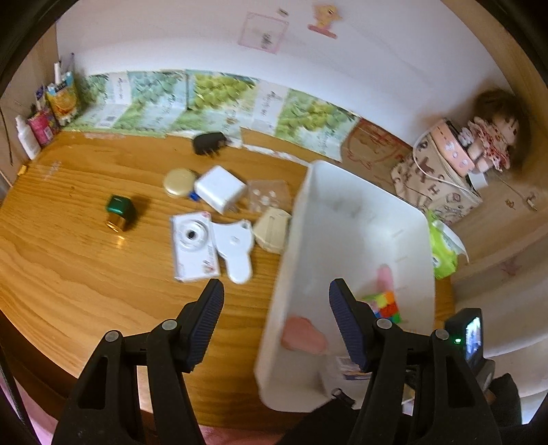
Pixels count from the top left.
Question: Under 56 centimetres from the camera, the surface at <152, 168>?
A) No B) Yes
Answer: B) Yes

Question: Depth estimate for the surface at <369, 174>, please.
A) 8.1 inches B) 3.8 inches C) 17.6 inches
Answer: C) 17.6 inches

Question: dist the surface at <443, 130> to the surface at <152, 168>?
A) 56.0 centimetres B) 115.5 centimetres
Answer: A) 56.0 centimetres

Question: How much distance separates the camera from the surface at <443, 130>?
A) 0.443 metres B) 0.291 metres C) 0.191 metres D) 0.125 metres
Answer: B) 0.291 metres

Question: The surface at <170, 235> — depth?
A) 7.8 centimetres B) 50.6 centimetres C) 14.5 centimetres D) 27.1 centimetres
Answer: D) 27.1 centimetres

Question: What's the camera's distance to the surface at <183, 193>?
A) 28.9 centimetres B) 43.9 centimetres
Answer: A) 28.9 centimetres

